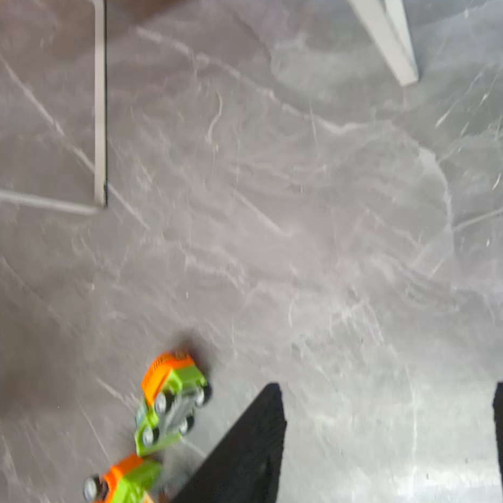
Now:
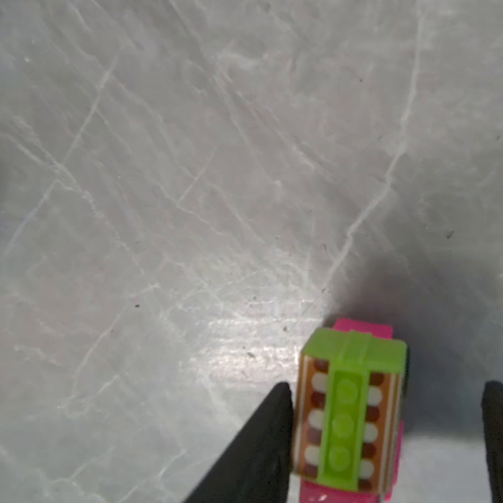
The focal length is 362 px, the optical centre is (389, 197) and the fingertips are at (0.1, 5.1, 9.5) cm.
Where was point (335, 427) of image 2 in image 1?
out of view
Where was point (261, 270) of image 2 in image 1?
out of view
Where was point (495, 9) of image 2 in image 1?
[450, 384]
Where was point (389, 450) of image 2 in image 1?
out of view
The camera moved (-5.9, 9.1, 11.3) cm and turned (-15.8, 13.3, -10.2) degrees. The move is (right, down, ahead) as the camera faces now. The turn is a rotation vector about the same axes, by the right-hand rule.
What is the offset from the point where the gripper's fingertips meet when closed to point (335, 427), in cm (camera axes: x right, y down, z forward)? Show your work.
In image 1: out of view, so can't triangulate
Depth by eye ≈ 8.6 cm
Right of the camera ≈ -1.3 cm
Down from the camera ≈ 5.1 cm
Offset = (right, down, depth) - fingertips = (-1.3, 5.1, 8.6) - (0.1, 5.1, 9.5) = (-1.4, 0.0, -0.9) cm
If I closed now, would that point be between the fingertips? yes
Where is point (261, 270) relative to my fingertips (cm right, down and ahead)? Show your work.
In image 1: out of view, so can't triangulate
Depth by eye ≈ 11.8 cm
Right of the camera ≈ -4.2 cm
Down from the camera ≈ 2.2 cm
Offset = (right, down, depth) - fingertips = (-4.2, 2.2, 11.8) - (0.1, 5.1, 9.5) = (-4.3, -2.9, 2.3) cm
If I closed now, would that point be between the fingertips? no
